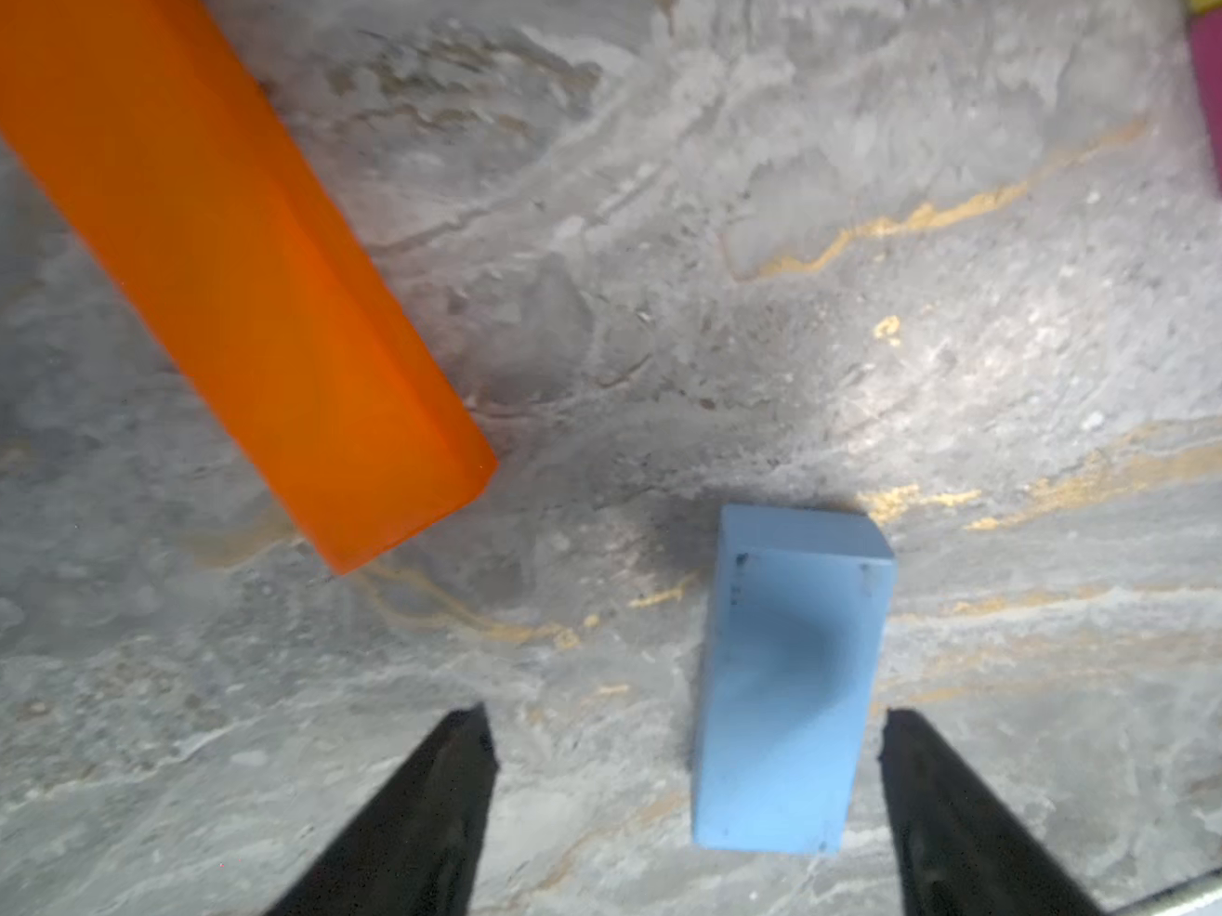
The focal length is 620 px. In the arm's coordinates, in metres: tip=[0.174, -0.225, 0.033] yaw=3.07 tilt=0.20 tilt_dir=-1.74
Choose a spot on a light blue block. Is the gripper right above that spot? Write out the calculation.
Light blue block: at (802, 582)
Going straight down, the gripper lands at: (684, 638)
Gap right in the image ≈ 0.019 m
Gap up in the image ≈ 0.021 m
Image right, in the arm's axes = (cos(yaw), sin(yaw)) = (cos(3.07), sin(3.07)) = (-0.997, 0.072)
Image up, in the arm's axes = (-sin(yaw), cos(yaw)) = (-0.072, -0.997)
Move = gap right × image right + gap up × image up = 0.019 × (-0.997, 0.072) + 0.021 × (-0.072, -0.997) = (-0.020, -0.020) m
New position = tip + move = (0.174, -0.225) + (-0.020, -0.020) = (0.154, -0.245) m
Distance to move = √((-0.020)² + (-0.020)²) = 0.028 m
Lined up (within 0.02 m)? 0.028 ≥ 0.02, so no
